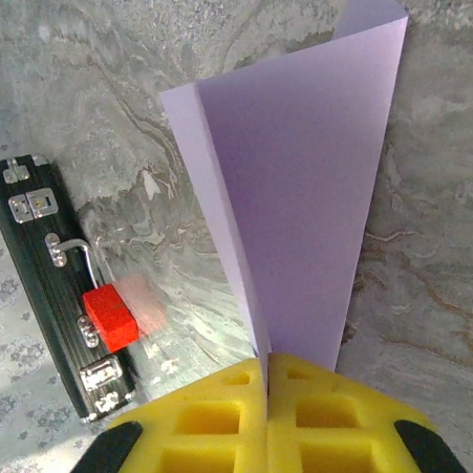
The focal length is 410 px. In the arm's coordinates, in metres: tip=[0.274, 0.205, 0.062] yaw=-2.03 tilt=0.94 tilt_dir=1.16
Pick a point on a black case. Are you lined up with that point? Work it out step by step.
Black case: pixel (52, 284)
Where the gripper would land, going straight down: (398, 296)
Offset right in the image: about -0.360 m
Offset up in the image: about -0.176 m, ignoring height (the point only appears above the landing spot because of the viewpoint)
Image right, in the arm's axes = (cos(yaw), sin(yaw)) = (cos(-2.03), sin(-2.03)) = (-0.443, -0.896)
Image up, in the arm's axes = (-sin(yaw), cos(yaw)) = (0.896, -0.443)
Move = offset right * image right + offset up * image up = -0.360 * (-0.443, -0.896) + (-0.176) * (0.896, -0.443) = (0.002, 0.401) m
New position = tip + move = (0.274, 0.205) + (0.002, 0.401) = (0.276, 0.606) m
Length of the move = sqrt(0.002^2 + 0.401^2) = 0.401 m
Lined up (within 0.02 m)? 0.401 >= 0.02, so no
